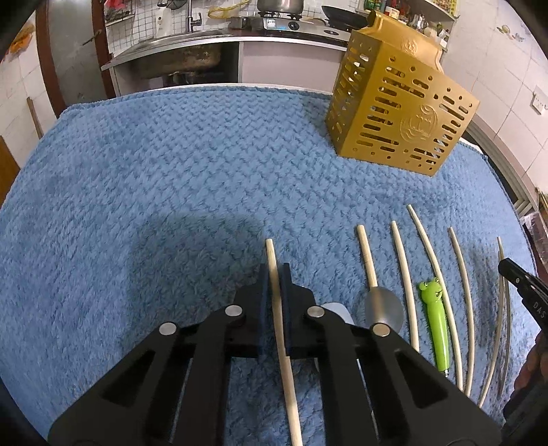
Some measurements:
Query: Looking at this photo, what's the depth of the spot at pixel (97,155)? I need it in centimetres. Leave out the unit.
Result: 17.6
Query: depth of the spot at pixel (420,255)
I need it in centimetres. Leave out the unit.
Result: 15.4
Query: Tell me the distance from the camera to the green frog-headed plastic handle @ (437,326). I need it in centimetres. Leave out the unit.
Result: 11.2
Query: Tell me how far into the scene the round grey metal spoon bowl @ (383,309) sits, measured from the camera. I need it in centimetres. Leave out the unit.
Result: 11.6
